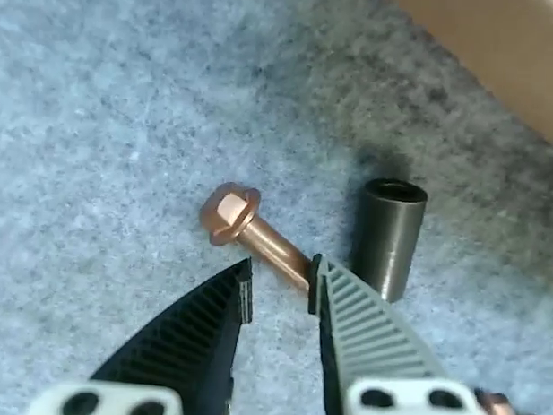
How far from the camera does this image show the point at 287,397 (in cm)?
15.1

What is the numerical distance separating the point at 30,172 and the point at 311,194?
8.0cm

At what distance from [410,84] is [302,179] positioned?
0.038 meters

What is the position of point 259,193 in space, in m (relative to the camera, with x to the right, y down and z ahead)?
(-0.005, -0.004, 0.118)

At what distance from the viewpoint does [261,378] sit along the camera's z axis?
0.483 ft

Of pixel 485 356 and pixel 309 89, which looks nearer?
pixel 309 89

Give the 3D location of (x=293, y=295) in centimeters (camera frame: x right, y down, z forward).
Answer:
(0.6, 2.9, 13.3)

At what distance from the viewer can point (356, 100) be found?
108 mm

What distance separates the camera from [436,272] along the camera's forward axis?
0.131 meters

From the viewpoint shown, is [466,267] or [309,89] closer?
[309,89]

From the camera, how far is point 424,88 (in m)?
0.107

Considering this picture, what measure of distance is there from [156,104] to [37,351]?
0.098 metres

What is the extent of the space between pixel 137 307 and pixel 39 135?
2.39 inches

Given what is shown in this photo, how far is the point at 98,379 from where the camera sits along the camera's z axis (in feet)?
0.256

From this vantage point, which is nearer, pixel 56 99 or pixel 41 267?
pixel 56 99

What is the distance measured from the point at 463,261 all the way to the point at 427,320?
0.024 meters

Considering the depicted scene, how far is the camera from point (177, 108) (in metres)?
0.107

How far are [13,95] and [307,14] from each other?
0.257 feet

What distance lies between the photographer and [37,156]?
0.112 meters

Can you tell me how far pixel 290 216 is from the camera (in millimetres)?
121

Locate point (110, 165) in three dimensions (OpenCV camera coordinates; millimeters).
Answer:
(-47, -12, 113)
